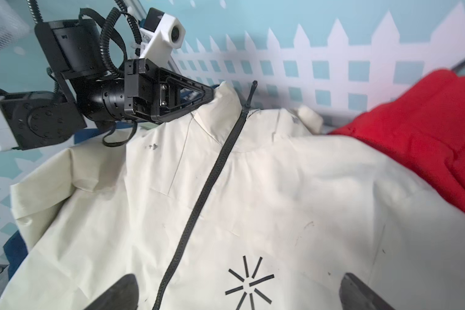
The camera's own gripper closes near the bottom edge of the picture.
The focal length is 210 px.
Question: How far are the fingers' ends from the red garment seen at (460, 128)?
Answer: 26.6 cm.

